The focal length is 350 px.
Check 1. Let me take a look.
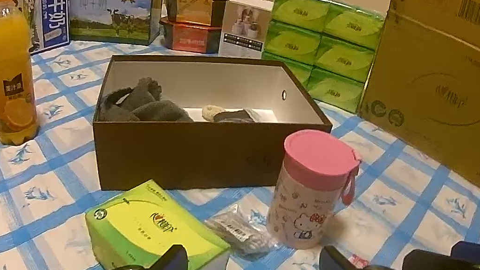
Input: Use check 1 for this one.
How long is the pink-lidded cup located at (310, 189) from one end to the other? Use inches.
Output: 6.2
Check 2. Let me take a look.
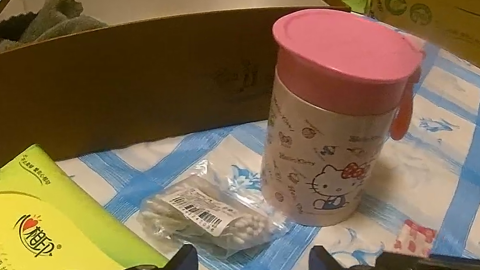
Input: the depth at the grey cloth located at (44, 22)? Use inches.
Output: 11.6
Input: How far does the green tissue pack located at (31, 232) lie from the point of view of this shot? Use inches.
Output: 5.7
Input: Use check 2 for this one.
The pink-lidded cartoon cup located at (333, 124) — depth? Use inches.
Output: 7.7
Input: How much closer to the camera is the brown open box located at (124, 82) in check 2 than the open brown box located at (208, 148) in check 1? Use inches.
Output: 8.7
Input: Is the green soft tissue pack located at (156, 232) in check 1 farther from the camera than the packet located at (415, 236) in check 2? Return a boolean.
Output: True
